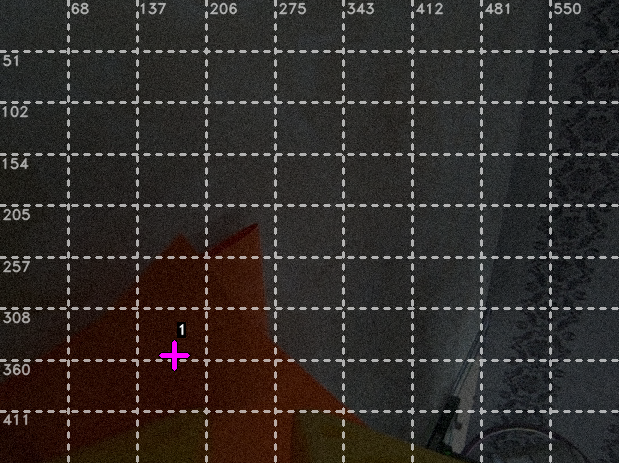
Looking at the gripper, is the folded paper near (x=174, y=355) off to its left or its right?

left

